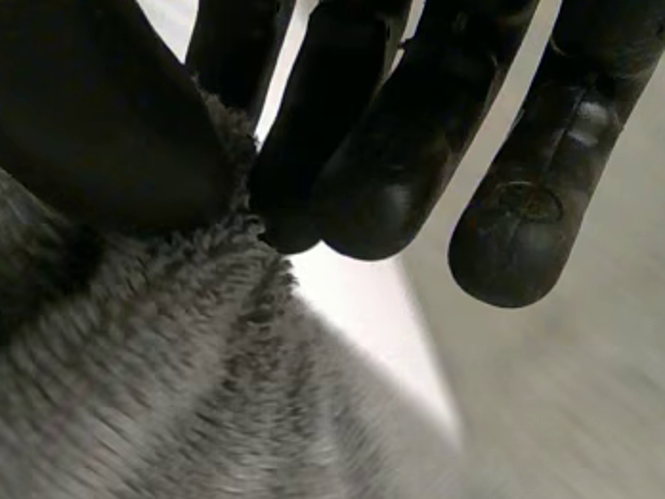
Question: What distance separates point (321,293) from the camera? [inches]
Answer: 22

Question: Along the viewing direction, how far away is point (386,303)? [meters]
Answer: 0.65

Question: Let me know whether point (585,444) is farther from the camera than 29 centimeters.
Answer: yes

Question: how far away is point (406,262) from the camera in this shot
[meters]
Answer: 0.71

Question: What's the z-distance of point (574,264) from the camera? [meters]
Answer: 0.65

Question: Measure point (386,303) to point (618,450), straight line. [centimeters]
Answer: 22

